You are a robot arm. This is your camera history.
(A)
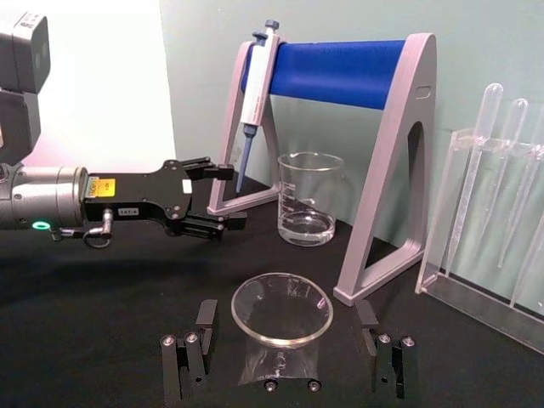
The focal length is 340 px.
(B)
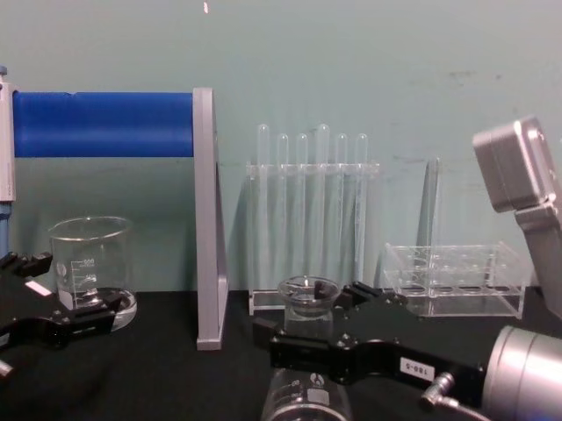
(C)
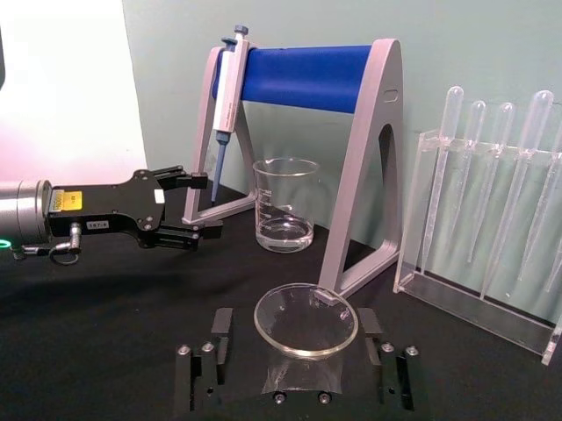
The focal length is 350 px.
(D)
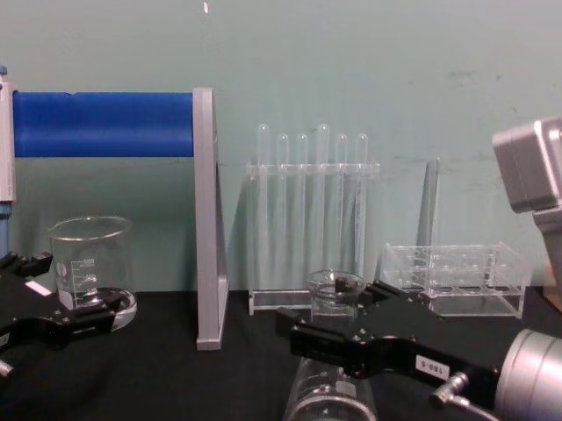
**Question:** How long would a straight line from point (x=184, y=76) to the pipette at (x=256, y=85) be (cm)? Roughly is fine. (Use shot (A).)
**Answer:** 53

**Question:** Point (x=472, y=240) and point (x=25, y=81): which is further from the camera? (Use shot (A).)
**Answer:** point (x=472, y=240)

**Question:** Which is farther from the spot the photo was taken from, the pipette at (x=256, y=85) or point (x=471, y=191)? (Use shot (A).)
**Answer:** pipette at (x=256, y=85)

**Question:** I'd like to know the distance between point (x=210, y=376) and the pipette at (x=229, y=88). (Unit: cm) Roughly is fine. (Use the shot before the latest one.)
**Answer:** 40

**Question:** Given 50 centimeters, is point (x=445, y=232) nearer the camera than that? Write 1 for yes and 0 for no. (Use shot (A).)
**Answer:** 1

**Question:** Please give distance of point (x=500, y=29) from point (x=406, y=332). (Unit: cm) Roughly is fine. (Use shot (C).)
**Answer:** 31

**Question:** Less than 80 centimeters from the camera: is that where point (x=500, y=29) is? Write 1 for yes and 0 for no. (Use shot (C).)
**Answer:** 1

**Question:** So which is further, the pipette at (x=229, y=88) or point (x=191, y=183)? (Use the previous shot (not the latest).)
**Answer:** pipette at (x=229, y=88)

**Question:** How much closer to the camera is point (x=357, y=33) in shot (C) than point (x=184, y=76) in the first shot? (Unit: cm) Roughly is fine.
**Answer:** 46

